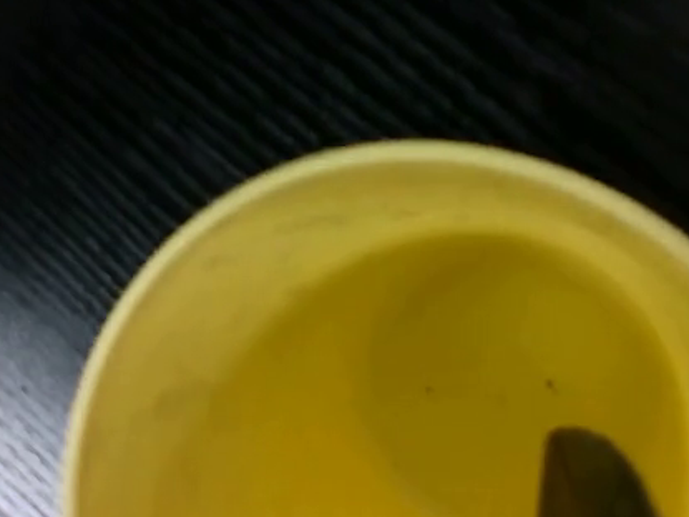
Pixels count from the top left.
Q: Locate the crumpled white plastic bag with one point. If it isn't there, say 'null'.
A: null
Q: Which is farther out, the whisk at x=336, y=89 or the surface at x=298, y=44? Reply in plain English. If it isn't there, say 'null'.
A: null
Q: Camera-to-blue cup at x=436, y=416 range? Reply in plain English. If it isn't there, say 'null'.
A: null
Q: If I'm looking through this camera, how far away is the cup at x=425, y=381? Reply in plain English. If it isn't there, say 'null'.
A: 17.7 cm, roughly.
